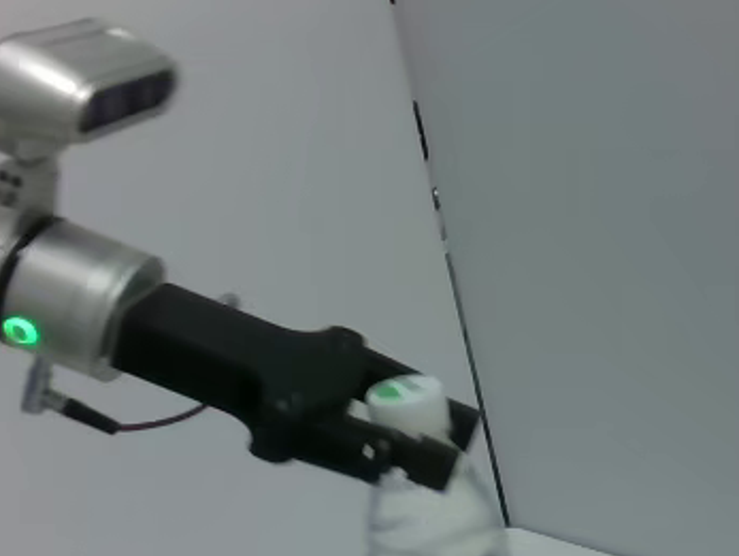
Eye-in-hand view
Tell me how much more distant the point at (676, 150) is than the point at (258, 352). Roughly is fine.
8 inches
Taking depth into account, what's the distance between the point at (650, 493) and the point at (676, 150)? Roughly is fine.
10 inches
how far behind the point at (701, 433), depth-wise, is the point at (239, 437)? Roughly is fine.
7 inches
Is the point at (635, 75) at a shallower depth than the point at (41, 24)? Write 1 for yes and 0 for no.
1
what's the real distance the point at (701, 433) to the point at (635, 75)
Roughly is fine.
9 inches
